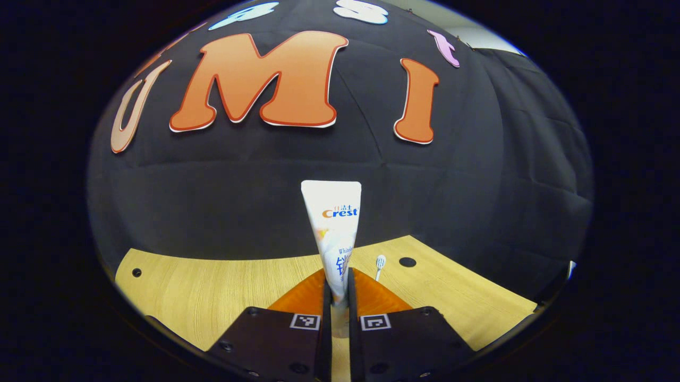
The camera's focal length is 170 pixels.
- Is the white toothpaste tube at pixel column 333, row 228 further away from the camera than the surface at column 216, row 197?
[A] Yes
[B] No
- [B] No
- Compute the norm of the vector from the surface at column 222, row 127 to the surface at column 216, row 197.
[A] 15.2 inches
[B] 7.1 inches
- [B] 7.1 inches
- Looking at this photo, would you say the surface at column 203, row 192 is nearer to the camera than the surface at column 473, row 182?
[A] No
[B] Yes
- [B] Yes
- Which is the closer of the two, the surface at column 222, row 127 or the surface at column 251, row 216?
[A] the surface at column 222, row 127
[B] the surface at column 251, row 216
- [A] the surface at column 222, row 127
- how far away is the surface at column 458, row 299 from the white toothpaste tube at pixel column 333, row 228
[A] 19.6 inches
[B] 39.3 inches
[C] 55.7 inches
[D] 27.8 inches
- [A] 19.6 inches
